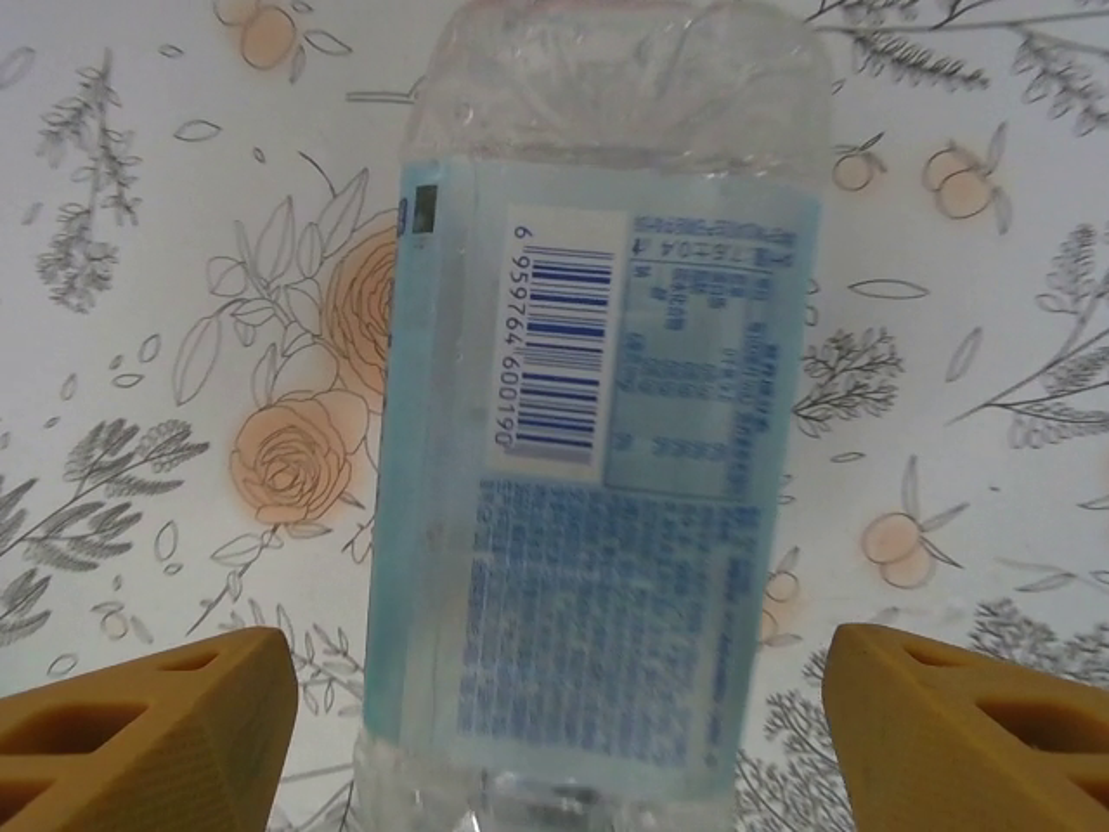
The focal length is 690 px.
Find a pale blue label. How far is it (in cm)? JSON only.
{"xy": [598, 470], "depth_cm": 8.4}
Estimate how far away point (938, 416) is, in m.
0.13
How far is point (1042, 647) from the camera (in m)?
0.13
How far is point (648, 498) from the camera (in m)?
0.08
